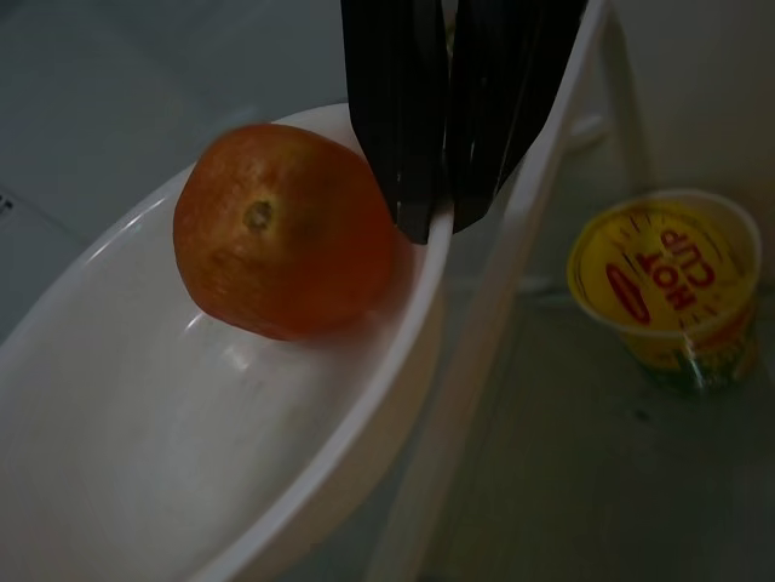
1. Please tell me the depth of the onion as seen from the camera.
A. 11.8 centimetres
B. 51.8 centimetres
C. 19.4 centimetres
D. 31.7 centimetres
A.
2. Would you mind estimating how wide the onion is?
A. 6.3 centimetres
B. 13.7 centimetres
A.
